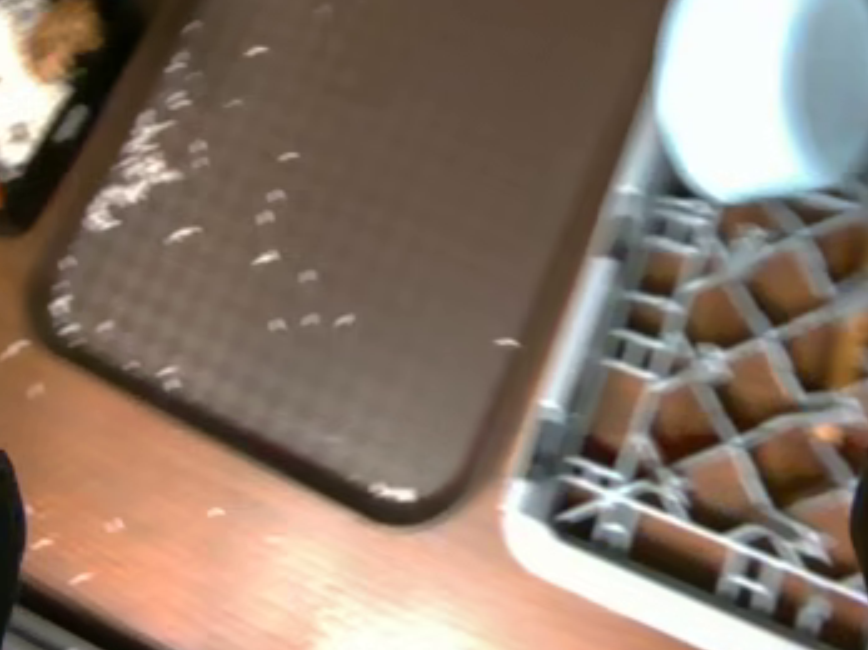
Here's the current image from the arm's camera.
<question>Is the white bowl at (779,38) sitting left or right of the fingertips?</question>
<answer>right</answer>
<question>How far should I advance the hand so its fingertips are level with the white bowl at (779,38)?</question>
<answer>9.8 inches</answer>
